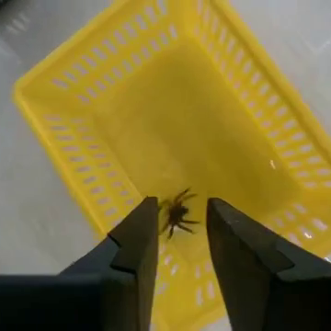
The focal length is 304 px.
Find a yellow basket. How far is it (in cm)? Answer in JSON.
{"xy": [53, 84], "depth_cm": 16.6}
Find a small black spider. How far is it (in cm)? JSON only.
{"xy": [176, 216], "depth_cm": 19.5}
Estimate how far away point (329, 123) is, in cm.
18.4
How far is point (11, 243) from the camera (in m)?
0.224
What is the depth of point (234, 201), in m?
0.189
